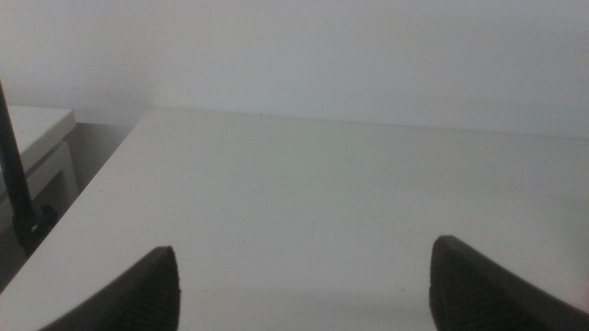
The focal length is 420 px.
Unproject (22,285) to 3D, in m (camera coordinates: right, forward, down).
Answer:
(-0.208, 0.321, 0.092)

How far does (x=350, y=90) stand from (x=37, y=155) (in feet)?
1.368

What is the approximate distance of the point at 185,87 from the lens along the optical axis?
61.2cm

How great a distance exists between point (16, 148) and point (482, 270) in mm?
431

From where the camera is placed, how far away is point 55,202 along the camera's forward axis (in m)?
0.595

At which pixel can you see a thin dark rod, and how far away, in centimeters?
[17, 175], 40.0 centimeters

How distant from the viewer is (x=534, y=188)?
0.507m

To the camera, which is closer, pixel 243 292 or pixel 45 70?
pixel 243 292

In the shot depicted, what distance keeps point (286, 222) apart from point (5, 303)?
237 millimetres

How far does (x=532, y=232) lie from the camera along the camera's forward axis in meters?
0.434

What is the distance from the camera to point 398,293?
349 mm

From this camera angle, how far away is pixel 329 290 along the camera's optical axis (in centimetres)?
34.5

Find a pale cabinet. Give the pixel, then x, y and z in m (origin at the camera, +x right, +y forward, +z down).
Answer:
(41, 147), at (-0.312, 0.519, -0.022)

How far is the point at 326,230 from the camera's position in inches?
16.14

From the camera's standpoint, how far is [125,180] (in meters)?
0.457

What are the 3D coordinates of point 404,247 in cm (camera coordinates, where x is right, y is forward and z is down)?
(10.5, 39.6, 7.8)

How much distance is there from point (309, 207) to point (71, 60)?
416 mm

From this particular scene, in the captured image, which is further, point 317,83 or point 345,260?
point 317,83
